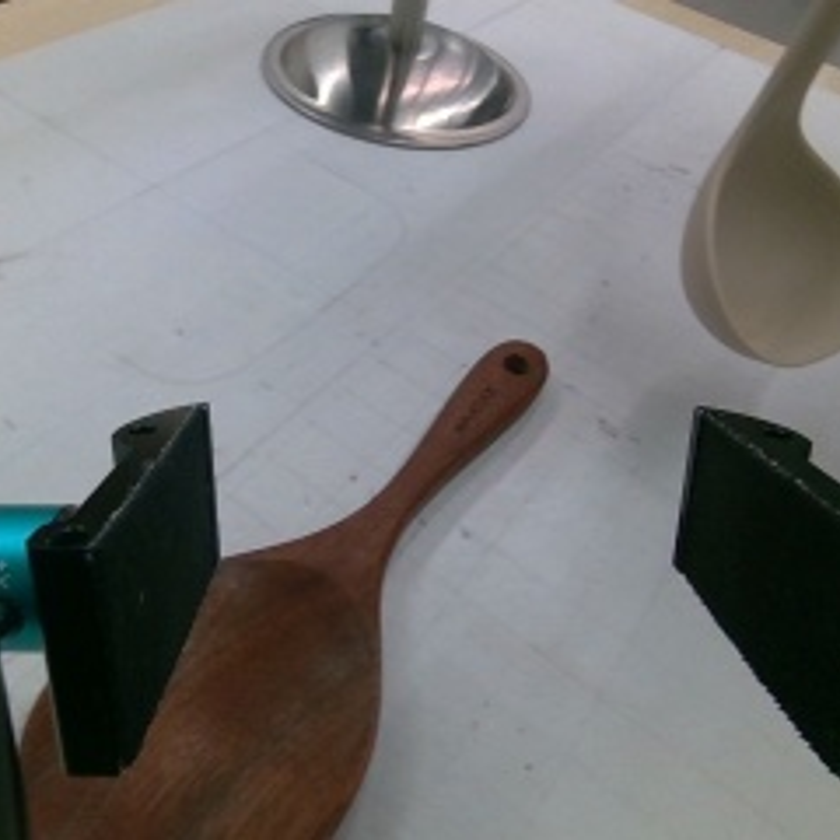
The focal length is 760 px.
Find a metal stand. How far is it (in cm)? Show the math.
Pixel: (383, 78)
Endpoints: (264, 73), (516, 73)
Apparent size = 516 - 264 = 252 px
Actual size ≈ 14.3 cm
Depth = focal length · actual size / apparent size = 760 · 14.3 / 252 = 43.1 cm
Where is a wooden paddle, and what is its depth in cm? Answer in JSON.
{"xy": [246, 771], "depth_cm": 17.2}
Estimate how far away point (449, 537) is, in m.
0.232
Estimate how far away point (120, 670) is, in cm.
7.3
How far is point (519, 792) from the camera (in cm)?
18.8
